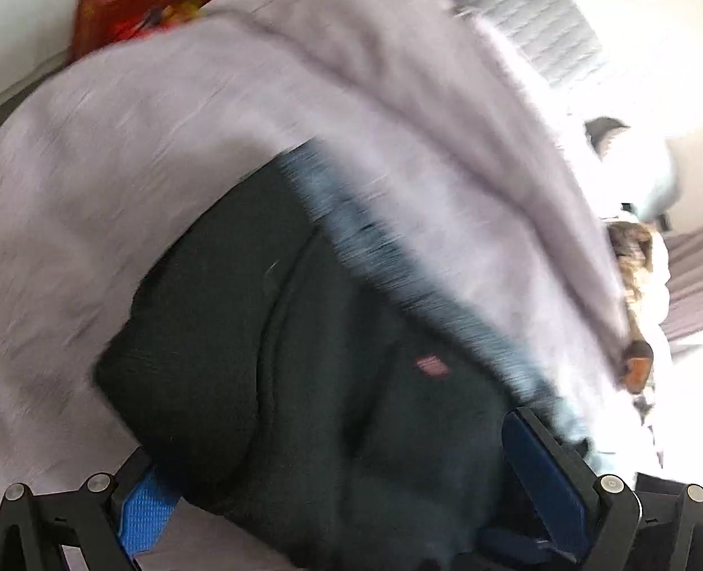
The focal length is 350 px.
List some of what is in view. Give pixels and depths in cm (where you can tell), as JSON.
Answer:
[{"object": "pale lilac plush blanket", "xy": [69, 238], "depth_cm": 9.8}, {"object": "red box", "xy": [137, 12]}]

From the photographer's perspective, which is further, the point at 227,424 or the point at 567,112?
the point at 567,112

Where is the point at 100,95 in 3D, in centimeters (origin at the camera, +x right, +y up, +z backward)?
(-12.4, 9.7, -12.1)

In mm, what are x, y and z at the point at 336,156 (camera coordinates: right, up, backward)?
(-9, 79, -202)

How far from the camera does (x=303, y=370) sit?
0.397 feet

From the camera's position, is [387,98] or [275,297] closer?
[275,297]

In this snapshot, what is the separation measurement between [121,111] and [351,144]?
142 mm

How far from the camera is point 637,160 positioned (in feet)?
3.63

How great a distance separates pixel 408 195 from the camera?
0.765 feet

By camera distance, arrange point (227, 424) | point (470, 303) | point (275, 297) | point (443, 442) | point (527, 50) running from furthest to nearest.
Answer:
point (527, 50) → point (470, 303) → point (443, 442) → point (275, 297) → point (227, 424)

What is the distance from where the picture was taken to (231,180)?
15.0 centimetres

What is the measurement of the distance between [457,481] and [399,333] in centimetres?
9.0

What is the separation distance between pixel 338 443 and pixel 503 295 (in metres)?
0.20

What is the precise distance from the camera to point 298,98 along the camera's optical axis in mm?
203

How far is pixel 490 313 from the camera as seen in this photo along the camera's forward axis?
24.5 cm

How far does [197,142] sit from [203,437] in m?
0.13

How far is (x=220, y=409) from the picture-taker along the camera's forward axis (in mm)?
91

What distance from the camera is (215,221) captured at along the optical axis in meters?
0.12
